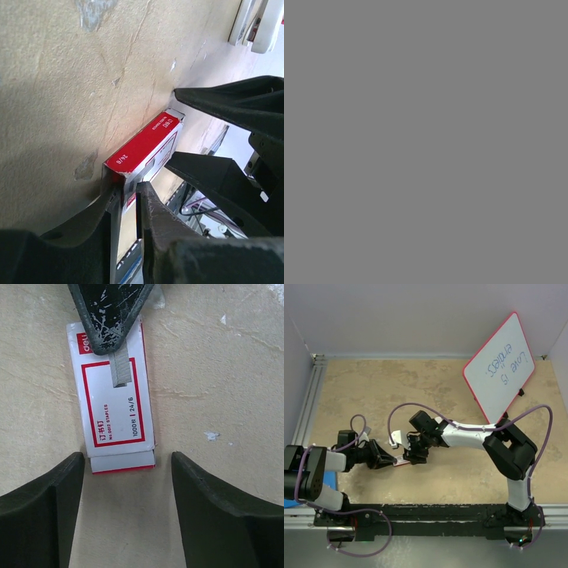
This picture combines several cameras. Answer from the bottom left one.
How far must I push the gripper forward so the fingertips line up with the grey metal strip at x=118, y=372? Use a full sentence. The forward offset of the grey metal strip at x=118, y=372 from the gripper's fingertips along the tool axis is 2.2 centimetres.
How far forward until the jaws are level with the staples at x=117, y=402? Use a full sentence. Counting only the direction the gripper points, the staples at x=117, y=402 are ahead of the jaw tips by 1.4 centimetres.
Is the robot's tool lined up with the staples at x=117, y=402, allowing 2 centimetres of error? No
